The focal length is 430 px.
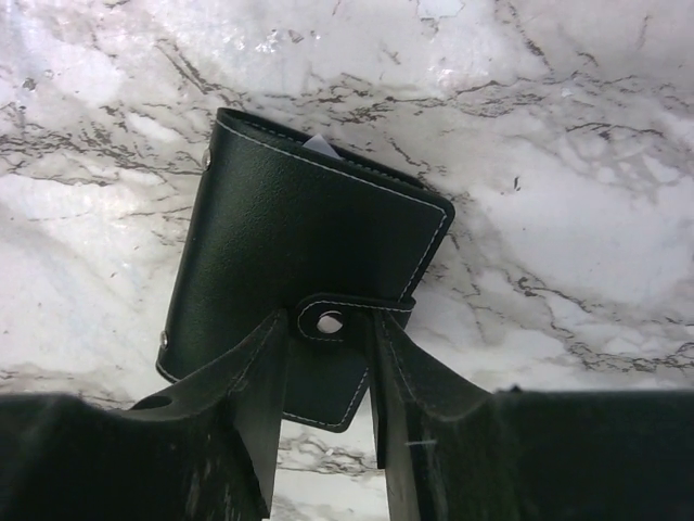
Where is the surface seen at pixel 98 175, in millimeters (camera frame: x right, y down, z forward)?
(-91, -32, 152)

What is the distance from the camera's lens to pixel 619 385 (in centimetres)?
17.1

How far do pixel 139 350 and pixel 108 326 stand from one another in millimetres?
16

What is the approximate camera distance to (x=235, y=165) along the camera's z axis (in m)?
0.126

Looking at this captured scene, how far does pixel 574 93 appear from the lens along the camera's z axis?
131 mm

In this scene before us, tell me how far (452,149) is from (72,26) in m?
0.128

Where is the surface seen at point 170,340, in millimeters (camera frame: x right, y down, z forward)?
(-67, 29, 158)

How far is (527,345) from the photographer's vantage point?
16.7cm

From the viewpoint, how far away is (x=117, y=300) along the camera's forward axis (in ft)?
0.562

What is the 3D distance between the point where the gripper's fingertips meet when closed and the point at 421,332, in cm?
3.9

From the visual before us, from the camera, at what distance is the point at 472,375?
17.4cm

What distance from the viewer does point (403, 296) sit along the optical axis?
0.141 metres

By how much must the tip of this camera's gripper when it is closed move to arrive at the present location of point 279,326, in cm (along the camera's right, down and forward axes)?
(-1.6, -0.1, -2.0)

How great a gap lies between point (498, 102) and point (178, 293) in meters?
0.126

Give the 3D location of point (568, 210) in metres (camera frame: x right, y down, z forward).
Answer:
(0.075, -0.018, 0.145)

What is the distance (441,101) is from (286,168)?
5.4 centimetres

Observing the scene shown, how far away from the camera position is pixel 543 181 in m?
0.142

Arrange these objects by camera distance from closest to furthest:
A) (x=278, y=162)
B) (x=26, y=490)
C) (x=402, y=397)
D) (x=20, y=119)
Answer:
1. (x=26, y=490)
2. (x=402, y=397)
3. (x=278, y=162)
4. (x=20, y=119)

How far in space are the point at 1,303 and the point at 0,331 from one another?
15 mm

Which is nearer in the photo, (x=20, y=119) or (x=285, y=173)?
(x=285, y=173)

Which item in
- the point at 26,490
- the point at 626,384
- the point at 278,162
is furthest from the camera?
the point at 626,384

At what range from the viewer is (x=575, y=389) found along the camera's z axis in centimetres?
17.3

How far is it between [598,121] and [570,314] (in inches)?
2.75

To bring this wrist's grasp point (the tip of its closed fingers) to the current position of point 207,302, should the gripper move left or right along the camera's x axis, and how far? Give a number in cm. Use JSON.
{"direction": "left", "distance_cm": 4.4}

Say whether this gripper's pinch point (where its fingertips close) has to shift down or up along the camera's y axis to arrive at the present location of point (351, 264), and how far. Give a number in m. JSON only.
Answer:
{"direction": "up", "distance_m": 0.019}

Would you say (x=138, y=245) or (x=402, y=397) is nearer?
(x=402, y=397)

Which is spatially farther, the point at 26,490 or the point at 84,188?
the point at 84,188
